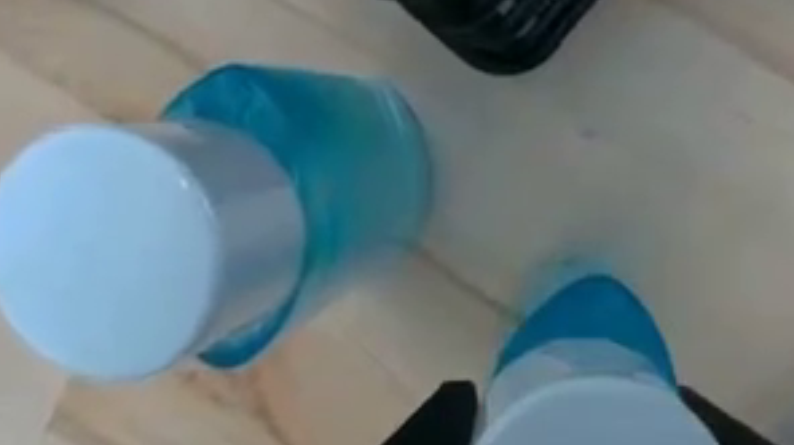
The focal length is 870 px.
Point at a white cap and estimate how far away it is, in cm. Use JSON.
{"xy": [140, 215], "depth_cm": 7.1}
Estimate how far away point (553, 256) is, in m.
0.158
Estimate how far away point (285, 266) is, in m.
0.087
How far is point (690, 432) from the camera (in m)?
0.069
